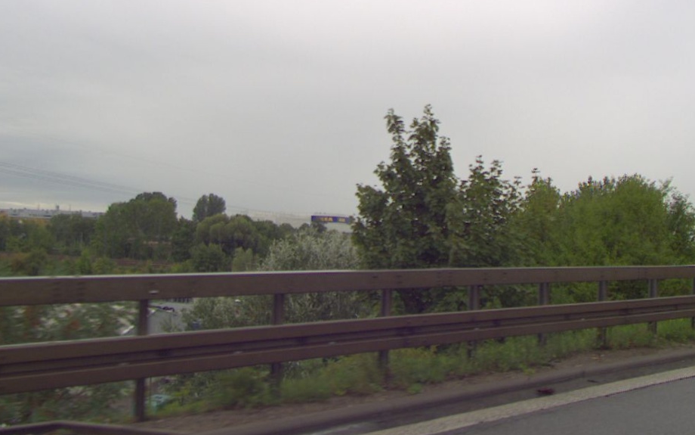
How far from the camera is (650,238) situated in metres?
17.6

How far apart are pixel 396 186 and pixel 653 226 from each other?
256 inches

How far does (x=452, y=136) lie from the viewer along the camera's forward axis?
51.3 feet

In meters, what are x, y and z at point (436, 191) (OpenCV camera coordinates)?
(1.74, -0.50, 14.78)

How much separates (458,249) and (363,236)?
2690 millimetres

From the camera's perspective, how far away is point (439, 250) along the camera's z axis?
49.1 ft

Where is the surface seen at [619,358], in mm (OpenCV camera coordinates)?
(3242, 1611, 9037)

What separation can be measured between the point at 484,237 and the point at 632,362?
228 inches

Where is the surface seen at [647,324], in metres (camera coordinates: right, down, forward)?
(4.32, 1.49, 10.92)

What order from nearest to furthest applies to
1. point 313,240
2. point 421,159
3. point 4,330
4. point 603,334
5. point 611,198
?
1. point 4,330
2. point 603,334
3. point 421,159
4. point 611,198
5. point 313,240

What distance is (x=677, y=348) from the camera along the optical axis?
32.6 feet

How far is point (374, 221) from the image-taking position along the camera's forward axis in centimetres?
1650

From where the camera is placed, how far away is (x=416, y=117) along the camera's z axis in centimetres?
1560

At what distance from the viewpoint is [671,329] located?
36.6ft

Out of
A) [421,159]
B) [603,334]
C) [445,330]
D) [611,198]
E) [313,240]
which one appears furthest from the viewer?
[313,240]

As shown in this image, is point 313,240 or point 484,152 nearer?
point 484,152

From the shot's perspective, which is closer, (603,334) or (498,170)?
(603,334)

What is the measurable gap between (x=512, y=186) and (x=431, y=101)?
229 centimetres

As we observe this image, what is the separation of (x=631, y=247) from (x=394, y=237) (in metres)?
5.55

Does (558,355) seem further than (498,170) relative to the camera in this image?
No

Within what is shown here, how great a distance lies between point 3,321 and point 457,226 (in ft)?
26.1

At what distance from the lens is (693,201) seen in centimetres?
1969

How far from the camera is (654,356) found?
9.41 meters
